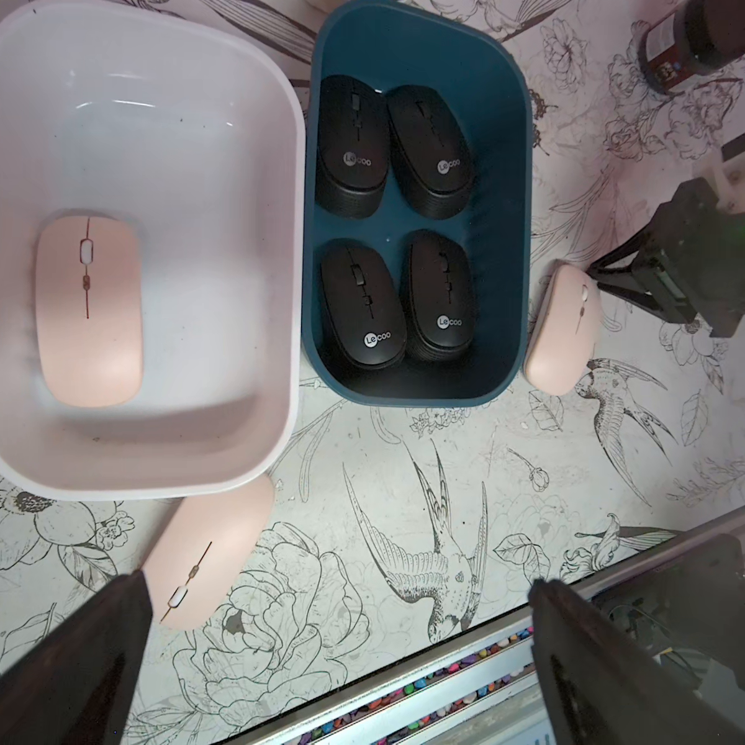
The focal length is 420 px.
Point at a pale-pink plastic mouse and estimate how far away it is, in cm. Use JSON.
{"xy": [201, 552], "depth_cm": 27.0}
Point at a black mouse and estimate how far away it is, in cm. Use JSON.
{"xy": [429, 151], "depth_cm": 32.0}
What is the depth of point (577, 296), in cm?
38.3
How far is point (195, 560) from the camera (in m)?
0.269
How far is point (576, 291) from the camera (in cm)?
38.3
